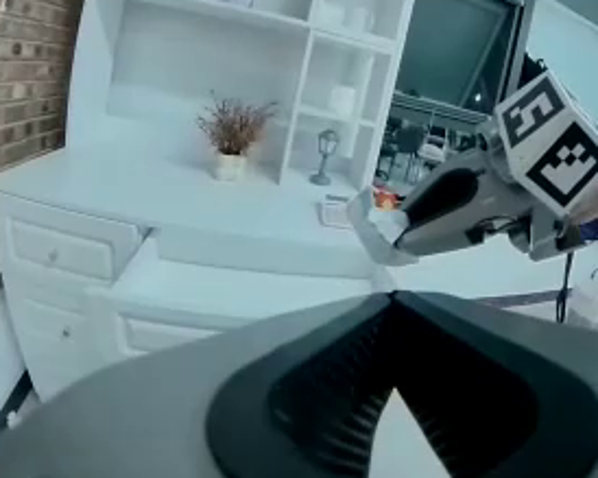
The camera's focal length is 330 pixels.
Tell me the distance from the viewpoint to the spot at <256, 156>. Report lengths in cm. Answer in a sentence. Its depth is about 125.1cm.
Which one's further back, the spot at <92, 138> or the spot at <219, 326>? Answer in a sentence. I'd go with the spot at <92, 138>.
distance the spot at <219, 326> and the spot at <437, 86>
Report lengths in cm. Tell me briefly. Close to 168.5cm.
